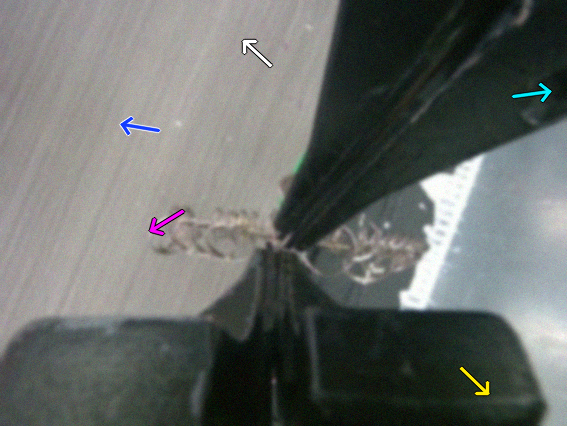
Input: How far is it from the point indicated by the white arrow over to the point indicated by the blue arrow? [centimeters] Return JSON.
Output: {"value_cm": 17.0}
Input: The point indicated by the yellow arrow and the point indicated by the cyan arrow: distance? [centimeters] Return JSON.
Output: {"value_cm": 4.2}
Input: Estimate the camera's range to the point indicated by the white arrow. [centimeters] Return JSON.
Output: {"value_cm": 39.6}
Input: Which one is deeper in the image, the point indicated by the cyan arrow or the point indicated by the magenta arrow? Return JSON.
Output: {"value": "point indicated by the magenta arrow"}
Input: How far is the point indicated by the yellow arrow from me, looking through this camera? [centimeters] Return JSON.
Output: {"value_cm": 3.2}
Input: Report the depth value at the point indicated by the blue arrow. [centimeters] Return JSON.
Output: {"value_cm": 39.5}
